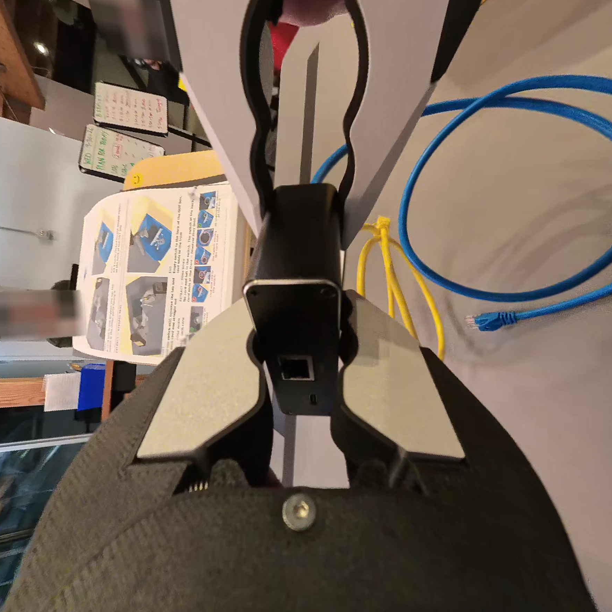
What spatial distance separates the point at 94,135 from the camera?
4.295 ft

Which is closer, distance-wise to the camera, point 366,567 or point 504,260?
point 366,567

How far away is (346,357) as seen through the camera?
0.10 m

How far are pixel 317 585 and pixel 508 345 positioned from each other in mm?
277

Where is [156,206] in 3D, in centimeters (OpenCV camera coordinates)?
(-24.4, -16.1, 46.0)

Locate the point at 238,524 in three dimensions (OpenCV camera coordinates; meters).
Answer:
(-0.011, 0.037, 0.046)

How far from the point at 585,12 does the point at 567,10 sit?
0.02 m

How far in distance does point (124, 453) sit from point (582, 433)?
289mm

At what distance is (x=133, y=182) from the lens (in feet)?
1.57

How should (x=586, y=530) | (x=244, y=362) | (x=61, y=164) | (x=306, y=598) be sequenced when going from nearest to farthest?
(x=306, y=598) < (x=244, y=362) < (x=586, y=530) < (x=61, y=164)

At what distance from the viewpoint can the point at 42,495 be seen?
11.938 feet

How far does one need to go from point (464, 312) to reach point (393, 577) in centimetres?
29.1

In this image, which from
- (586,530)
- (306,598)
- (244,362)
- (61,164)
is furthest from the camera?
(61,164)

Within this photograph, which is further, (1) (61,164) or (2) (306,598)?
(1) (61,164)

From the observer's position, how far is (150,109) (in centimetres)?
148.5

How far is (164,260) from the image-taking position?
447 millimetres

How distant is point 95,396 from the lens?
1397 mm

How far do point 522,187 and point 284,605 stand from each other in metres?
0.33

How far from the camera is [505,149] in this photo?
272mm

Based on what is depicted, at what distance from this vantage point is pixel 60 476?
3689 mm

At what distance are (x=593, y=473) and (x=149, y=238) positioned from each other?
57.4cm

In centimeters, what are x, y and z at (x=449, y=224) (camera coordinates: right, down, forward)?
(15.7, -8.8, 31.2)

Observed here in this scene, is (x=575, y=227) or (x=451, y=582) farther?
(x=575, y=227)
